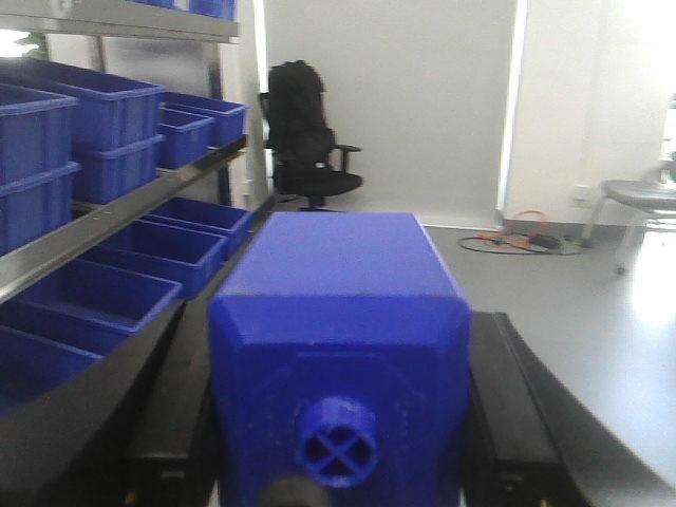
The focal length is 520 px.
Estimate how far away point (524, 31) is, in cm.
371.9
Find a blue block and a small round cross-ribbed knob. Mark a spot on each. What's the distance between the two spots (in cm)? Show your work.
Blue block: pixel (338, 275), depth: about 9.3 cm
Small round cross-ribbed knob: pixel (336, 442), depth: about 7.7 cm
Offset across the image: about 2.3 cm
Depth offset = 9.3 - 7.7 = 1.6 cm
Straight-line distance = sqrt(offset across the image^2 + depth offset^2) = sqrt(2.3^2 + 1.6^2) = 2.8 cm
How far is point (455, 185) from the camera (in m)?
4.237
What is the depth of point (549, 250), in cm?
381.5
